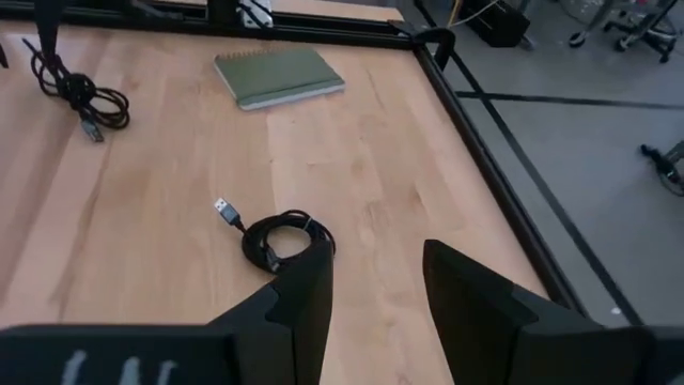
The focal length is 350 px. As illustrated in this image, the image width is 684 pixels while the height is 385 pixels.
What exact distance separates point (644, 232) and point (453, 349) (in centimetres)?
218.7

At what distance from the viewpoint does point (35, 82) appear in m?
0.45

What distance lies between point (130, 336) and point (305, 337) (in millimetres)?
37

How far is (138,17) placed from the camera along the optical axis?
21.64 inches

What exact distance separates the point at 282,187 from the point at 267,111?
0.14 meters

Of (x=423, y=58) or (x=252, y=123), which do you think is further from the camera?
(x=423, y=58)

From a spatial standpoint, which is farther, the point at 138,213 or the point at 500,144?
the point at 500,144

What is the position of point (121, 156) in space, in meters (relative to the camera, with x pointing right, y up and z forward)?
(-0.259, 0.044, 0.401)

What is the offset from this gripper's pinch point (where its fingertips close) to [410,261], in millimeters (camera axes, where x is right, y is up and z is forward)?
(66, -56, 276)

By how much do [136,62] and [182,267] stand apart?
0.35 m

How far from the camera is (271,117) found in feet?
1.61

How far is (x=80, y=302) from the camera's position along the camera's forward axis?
0.30m

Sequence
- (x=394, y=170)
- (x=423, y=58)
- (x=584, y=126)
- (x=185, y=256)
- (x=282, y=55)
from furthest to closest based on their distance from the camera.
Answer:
1. (x=584, y=126)
2. (x=423, y=58)
3. (x=282, y=55)
4. (x=394, y=170)
5. (x=185, y=256)

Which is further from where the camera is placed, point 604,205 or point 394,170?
point 604,205

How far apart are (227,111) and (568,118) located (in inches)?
95.12

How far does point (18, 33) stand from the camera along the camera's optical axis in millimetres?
500

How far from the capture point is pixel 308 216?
1.256 feet

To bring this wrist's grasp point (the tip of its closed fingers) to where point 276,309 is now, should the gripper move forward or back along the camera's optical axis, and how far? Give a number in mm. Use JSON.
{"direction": "back", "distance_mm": 47}

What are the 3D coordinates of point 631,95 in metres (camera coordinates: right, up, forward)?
(2.193, 0.753, 2.603)

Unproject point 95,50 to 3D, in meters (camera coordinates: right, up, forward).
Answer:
(-0.368, 0.214, 0.510)

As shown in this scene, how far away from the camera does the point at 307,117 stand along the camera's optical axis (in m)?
0.50

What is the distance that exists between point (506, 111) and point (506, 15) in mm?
970

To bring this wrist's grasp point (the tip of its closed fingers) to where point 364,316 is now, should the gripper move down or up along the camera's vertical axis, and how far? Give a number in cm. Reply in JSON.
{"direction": "down", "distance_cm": 10.0}

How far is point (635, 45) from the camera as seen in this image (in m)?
3.28

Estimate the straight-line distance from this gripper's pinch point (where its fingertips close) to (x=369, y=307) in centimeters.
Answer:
25.3

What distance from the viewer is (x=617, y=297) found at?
1.42 meters

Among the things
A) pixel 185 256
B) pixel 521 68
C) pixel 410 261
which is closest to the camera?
pixel 185 256
